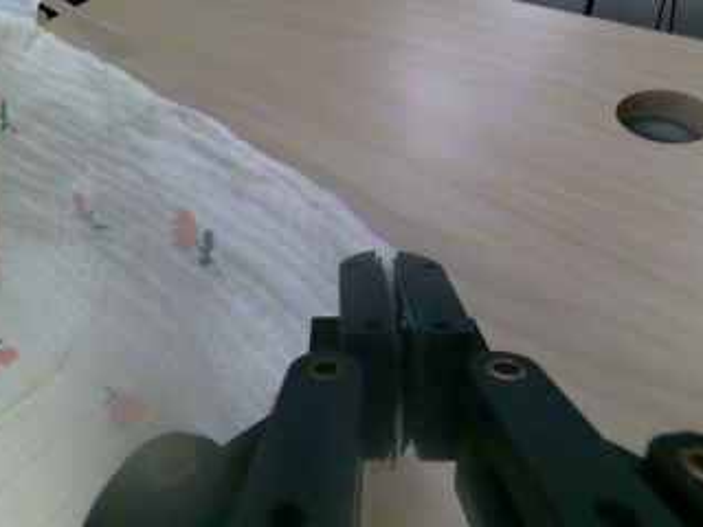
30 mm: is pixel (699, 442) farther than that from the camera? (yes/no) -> Yes
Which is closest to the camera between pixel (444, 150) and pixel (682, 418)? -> Pixel (682, 418)
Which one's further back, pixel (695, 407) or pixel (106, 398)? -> Pixel (106, 398)
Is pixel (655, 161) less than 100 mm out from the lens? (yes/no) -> No
